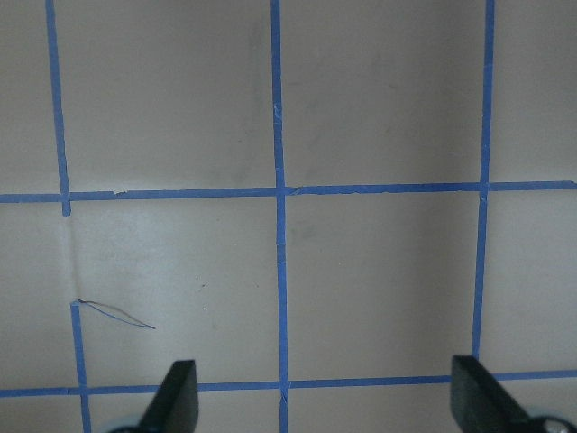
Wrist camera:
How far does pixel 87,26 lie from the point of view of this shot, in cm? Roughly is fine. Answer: 45 cm
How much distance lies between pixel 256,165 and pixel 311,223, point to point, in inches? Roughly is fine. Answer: 4 in
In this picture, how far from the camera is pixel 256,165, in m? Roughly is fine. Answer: 0.48 m
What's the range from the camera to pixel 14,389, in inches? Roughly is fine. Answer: 20 in
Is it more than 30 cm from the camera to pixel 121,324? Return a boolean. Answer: True
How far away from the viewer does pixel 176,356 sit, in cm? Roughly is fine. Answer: 51 cm
